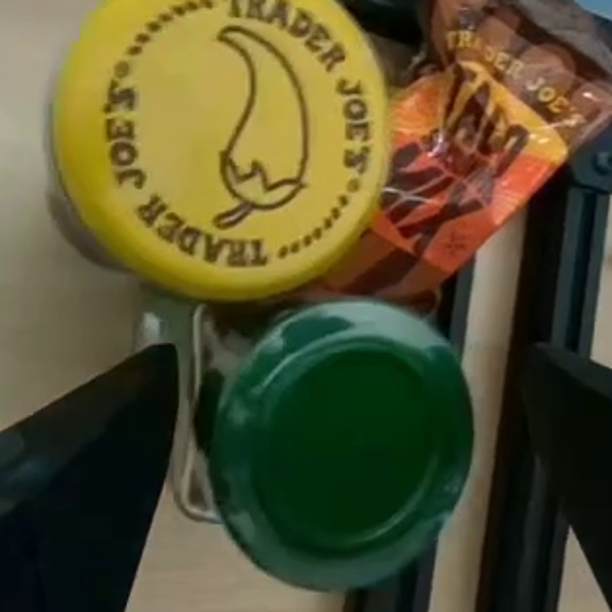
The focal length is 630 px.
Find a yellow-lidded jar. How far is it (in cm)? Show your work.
Pixel: (219, 119)
Opposite edges: (51, 125), (386, 125)
Apparent size = 386 - 51 = 335 px
Physical size ≈ 4.8 cm
Depth = focal length * physical size / apparent size = 630 * 4.8 / 335 = 9.0 cm
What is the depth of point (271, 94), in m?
0.091
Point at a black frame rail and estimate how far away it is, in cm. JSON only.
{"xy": [556, 306], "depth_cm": 22.3}
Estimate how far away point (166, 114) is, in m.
0.086
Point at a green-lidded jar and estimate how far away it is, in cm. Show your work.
Pixel: (342, 435)
Opposite edges: (210, 474), (473, 417)
Apparent size = sqrt((473 - 210)^2 + (474 - 417)^2) = 269 px
Physical size ≈ 4.4 cm
Depth = focal length * physical size / apparent size = 630 * 4.4 / 269 = 10.3 cm
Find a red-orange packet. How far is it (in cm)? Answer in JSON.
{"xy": [494, 102], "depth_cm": 18.7}
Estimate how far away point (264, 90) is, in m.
0.091
